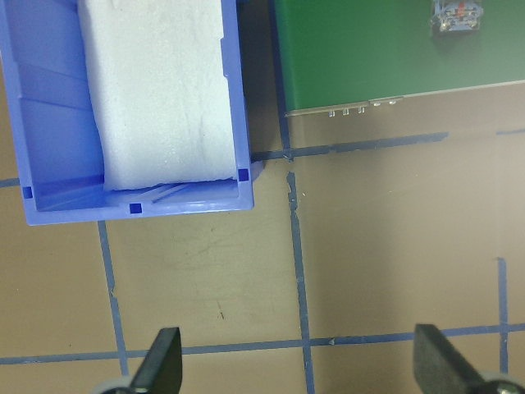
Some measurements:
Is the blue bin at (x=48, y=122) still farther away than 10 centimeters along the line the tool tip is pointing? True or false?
True

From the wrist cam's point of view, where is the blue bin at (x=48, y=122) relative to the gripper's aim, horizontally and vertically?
Left: 21.5 centimeters and up: 10.5 centimeters

